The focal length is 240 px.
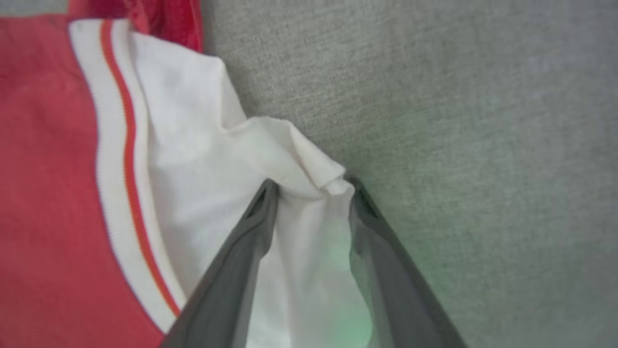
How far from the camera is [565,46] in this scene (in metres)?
0.07
